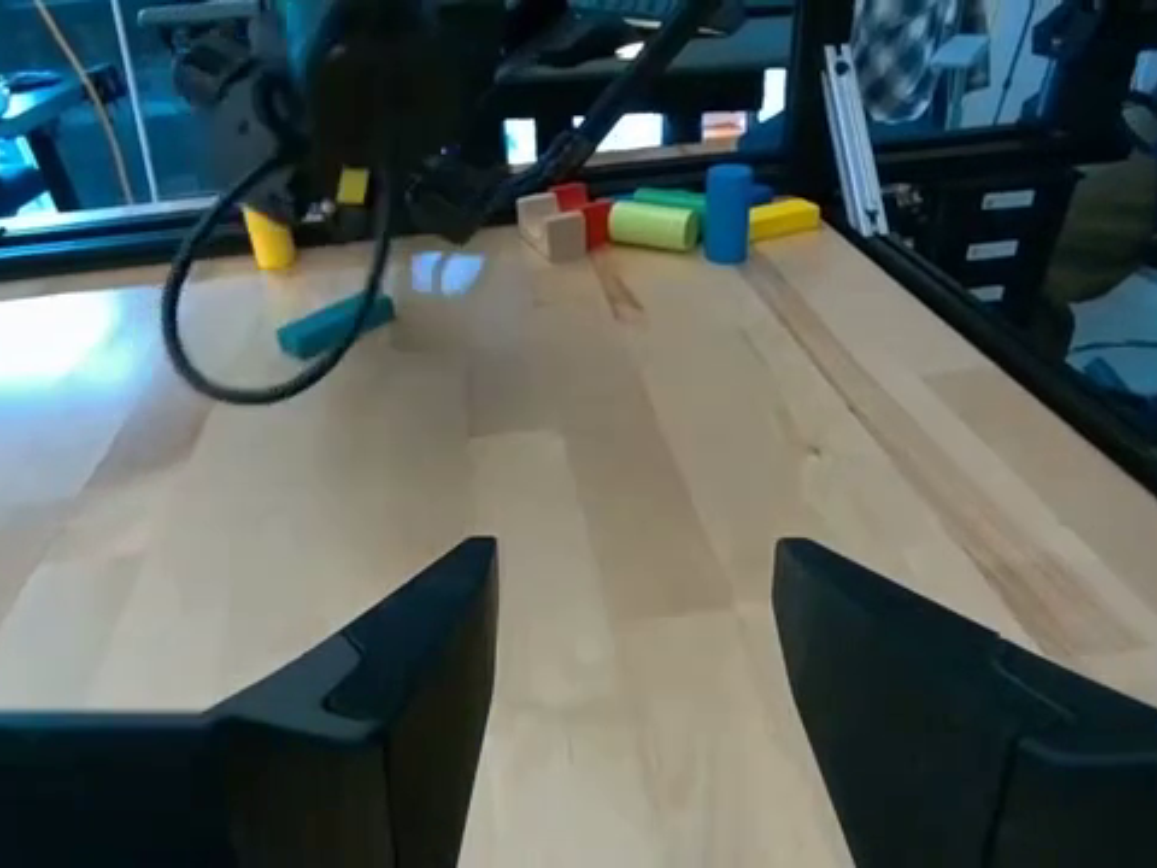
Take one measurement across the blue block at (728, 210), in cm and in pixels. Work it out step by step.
True size ~ 6.3 cm
Edge pixels: (725, 263), (731, 165)
Size in pixels = sqrt((731 - 725)**2 + (263 - 165)**2) = 98 px
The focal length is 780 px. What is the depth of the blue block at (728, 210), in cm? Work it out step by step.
Distance from the camera = focal length * true size / size in pixels = 780 * 6.3 / 98 = 50.1 cm
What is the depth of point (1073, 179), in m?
0.641
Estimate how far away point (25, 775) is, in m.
0.036
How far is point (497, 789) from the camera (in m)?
0.229
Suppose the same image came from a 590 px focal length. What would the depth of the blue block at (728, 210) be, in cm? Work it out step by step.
Distance from the camera = focal length * true size / size in pixels = 590 * 6.3 / 98 = 37.9 cm
